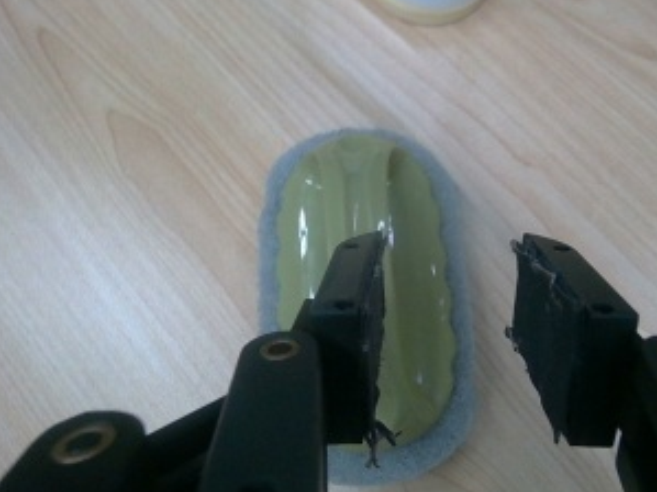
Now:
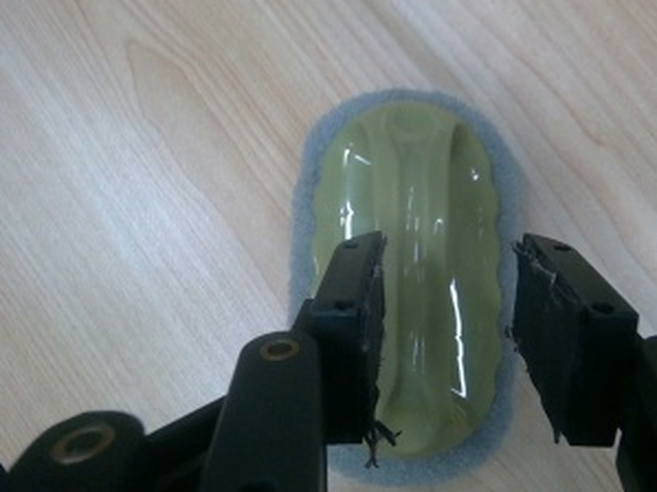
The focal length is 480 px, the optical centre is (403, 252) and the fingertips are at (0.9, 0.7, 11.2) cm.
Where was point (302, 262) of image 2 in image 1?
[269, 281]
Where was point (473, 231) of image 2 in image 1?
[418, 243]
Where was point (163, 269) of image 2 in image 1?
[141, 305]
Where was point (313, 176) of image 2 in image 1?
[275, 206]
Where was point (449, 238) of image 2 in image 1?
[395, 249]
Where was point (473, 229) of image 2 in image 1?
[418, 241]
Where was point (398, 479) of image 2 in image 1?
[370, 474]
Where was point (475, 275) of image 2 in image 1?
[425, 283]
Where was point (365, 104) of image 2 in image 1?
[316, 141]
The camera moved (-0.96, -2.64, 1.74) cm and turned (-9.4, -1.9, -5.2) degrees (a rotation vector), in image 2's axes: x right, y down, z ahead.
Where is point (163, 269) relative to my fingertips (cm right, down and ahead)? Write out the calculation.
Same point in image 1: (141, 305)
Lens distortion: small
Corrected for the turn = (141, 305) rotated by (9.4, 1.9, 5.2) degrees = (161, 203)
Parallax in y = 203 - 269 = -66 px
Pixels from centre = 203 - 252 = -49 px
Depth = (focal length · move down - pixels from centre · move ahead) / parallax = (480 · (-2.64) - (-49) · 1.74) / (-66) = (-1267.2 - (-85.26)) / (-66) = -1181.94 / (-66) = 17.9 cm
Right of the camera = (x - centre x) · depth / focal length = (163 - 403) · 17.9 / 480 = -8.9 cm
Down from the camera = (y - centre y) · depth / focal length = (269 - 252) · 17.9 / 480 = 0.6 cm
Offset = (right, down, depth) - fingertips = (-8.9, 0.6, 17.9) - (0.9, 0.7, 11.2) = (-9.8, -0.1, 6.7) cm
Would the fingertips close on that exact spot? no
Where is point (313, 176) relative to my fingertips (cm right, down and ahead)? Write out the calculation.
Same point in image 1: (275, 206)
Lens distortion: small
Corrected for the turn = (275, 206) rotated by (9.4, 1.9, 5.2) degrees = (297, 114)
Parallax in y = 114 - 176 = -62 px
Pixels from centre = 114 - 252 = -138 px
Depth = (focal length · move down - pixels from centre · move ahead) / parallax = (480 · (-2.64) - (-138) · 1.74) / (-62) = (-1267.2 - (-240.12)) / (-62) = -1027.08 / (-62) = 16.6 cm
Right of the camera = (x - centre x) · depth / focal length = (313 - 403) · 16.6 / 480 = -3.1 cm
Down from the camera = (y - centre y) · depth / focal length = (176 - 252) · 16.6 / 480 = -2.6 cm
Offset = (right, down, depth) - fingertips = (-3.1, -2.6, 16.6) - (0.9, 0.7, 11.2) = (-4.0, -3.3, 5.4) cm
Would the fingertips close on that exact spot? no
